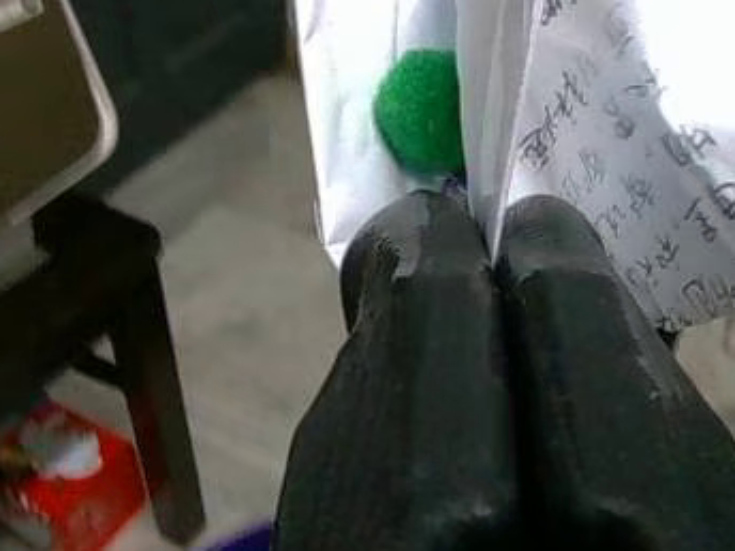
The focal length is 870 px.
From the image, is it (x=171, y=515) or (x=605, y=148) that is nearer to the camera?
(x=605, y=148)

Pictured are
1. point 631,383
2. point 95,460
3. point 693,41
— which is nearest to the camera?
point 631,383

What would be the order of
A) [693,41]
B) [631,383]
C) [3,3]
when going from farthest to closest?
1. [3,3]
2. [693,41]
3. [631,383]

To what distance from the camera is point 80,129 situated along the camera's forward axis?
0.631 meters

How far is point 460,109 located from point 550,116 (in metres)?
0.012

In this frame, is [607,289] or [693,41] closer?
[607,289]

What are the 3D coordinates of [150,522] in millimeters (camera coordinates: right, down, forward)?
(-250, 282, 1050)

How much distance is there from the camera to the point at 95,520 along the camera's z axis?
0.986 m

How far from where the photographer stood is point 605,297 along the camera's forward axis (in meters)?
0.071

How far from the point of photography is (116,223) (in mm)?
764

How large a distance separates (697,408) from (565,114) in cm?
5.6

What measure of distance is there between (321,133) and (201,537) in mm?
987

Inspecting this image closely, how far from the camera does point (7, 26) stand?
0.564 metres

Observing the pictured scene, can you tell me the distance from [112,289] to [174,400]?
19.4 centimetres

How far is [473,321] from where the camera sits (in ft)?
0.222

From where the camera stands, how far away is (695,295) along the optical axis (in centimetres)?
11.3

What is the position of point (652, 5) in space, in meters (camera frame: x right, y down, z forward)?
(0.035, -0.033, 0.104)

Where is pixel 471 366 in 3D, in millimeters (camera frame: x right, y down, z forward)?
(7, 6, 64)

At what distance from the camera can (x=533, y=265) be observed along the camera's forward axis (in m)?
0.078

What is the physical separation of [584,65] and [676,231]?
2.4 centimetres

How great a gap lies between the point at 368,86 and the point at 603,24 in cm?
3.3

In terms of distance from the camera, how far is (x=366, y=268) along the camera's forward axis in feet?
0.279
